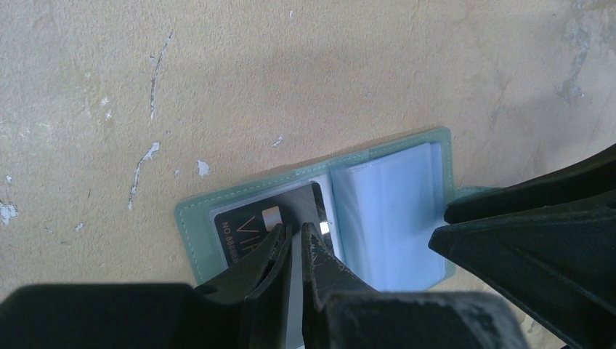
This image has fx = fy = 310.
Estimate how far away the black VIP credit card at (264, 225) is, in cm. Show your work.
Actual size ≈ 5.3 cm
Edge pixels: (220, 241), (323, 204)
Size in the image = √((323 − 220)² + (241 − 204)²) = 109 px
Distance from the camera = focal length × actual size / size in the image = 310 × 5.3 / 109 = 15.1 cm
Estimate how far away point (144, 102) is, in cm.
12.6
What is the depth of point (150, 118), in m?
0.128
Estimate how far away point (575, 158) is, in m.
0.255
